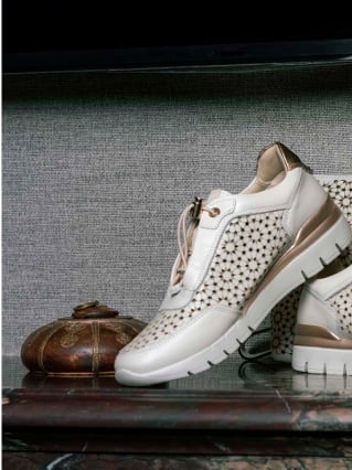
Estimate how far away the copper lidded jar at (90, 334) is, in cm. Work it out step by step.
Edge pixels: (26, 338), (134, 337)
Real span across the view ≈ 10.4 cm
Span in the image = √((134 − 26)² + (338 − 337)²) = 108 px
Focal length ≈ 1840 px
Depth = focal length × real span ÷ span in the image = 1840 × 10.4 ÷ 108 = 177.2 cm
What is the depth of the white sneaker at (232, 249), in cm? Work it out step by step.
Edge pixels: (114, 377), (323, 186)
Real span across the view ≈ 26.7 cm
Span in the image = √((323 − 114)² + (377 − 186)²) = 283 px
Depth = focal length × real span ÷ span in the image = 1840 × 26.7 ÷ 283 = 173.6 cm
